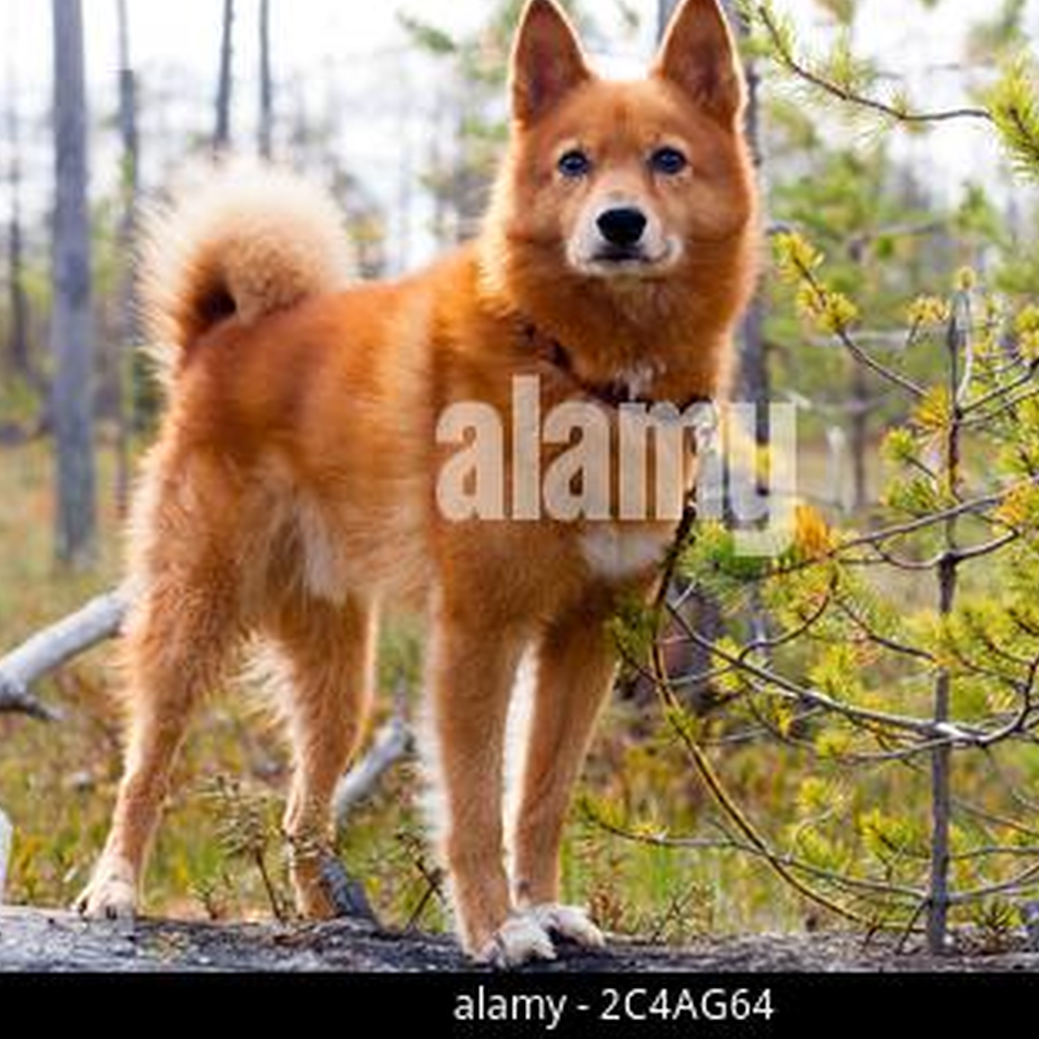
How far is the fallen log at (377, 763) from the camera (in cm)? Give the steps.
Edge pixels: (411, 724), (333, 810)
Physical size: about 38.6 cm
Size in pixels = sqrt((411 - 333)^2 + (810 - 724)^2) = 116 px
Focal length: about 1790 px
Distance = focal length * physical size / size in pixels = 1790 * 38.6 / 116 = 595.6 cm
